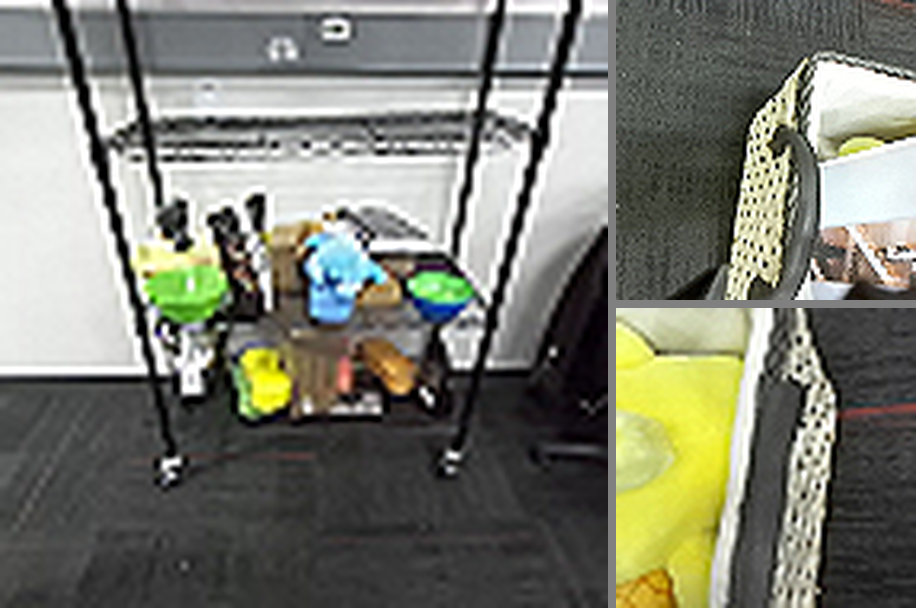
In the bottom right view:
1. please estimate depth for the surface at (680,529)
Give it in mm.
approx. 257 mm
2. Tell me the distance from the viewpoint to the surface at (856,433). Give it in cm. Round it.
approx. 37 cm
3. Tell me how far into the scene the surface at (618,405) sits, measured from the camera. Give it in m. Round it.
approx. 0.24 m
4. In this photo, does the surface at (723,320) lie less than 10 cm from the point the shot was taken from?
no
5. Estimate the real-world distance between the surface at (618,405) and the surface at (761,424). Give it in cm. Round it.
approx. 10 cm
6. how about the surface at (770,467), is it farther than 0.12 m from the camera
yes
